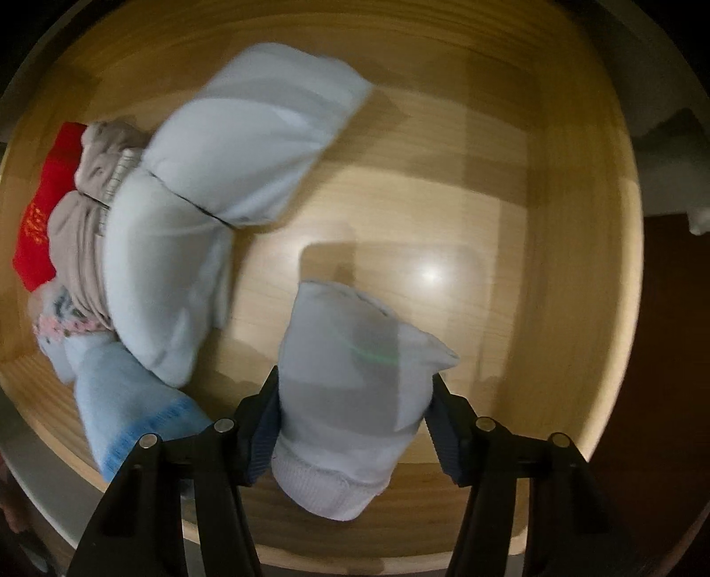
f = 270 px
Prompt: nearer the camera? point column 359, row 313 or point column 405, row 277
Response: point column 359, row 313

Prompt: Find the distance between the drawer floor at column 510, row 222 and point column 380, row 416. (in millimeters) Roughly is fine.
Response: 118

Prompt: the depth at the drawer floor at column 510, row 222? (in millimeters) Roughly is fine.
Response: 126

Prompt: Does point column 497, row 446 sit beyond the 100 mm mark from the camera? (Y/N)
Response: N

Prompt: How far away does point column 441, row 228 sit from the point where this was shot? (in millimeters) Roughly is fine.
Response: 126

